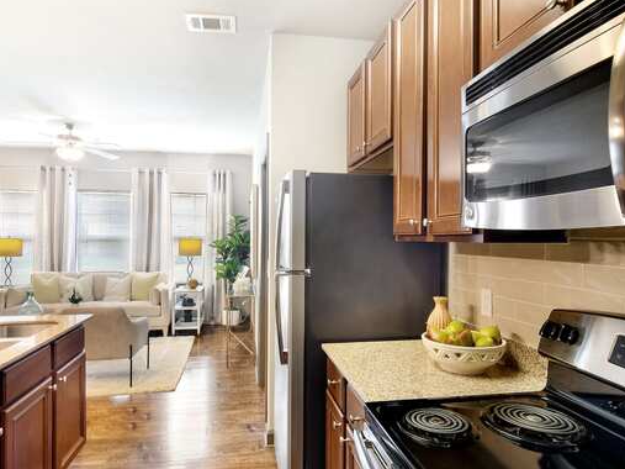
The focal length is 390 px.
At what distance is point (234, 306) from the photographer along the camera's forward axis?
5805 mm

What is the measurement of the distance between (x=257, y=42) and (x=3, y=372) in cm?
239

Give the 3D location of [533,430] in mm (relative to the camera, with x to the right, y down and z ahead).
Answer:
(545, 484, 985)

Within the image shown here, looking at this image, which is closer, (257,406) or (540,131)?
(540,131)

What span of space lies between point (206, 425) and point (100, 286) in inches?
142

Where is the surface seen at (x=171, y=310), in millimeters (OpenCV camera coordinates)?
(-1998, 1074, 5493)

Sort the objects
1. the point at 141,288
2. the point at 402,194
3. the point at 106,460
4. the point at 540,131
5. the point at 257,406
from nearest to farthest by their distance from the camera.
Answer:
1. the point at 540,131
2. the point at 402,194
3. the point at 106,460
4. the point at 257,406
5. the point at 141,288

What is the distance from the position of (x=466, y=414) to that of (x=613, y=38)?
36.8 inches

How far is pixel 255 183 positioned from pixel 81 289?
3.02m

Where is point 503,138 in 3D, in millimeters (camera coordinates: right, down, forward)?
(476, -239, 989)

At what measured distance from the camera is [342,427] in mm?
1496

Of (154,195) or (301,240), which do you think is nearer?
(301,240)

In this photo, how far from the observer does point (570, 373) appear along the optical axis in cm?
113

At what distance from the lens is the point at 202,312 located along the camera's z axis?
621 centimetres

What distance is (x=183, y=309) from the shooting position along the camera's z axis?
5625 mm

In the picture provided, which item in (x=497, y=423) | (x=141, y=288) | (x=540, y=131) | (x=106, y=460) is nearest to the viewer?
(x=540, y=131)

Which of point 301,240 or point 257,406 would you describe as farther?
point 257,406

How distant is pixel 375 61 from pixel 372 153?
459 mm

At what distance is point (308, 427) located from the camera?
181cm

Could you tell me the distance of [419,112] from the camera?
1.47 metres

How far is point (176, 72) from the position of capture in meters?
3.20

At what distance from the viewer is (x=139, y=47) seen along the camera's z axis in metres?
2.76

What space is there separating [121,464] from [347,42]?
3.07 metres
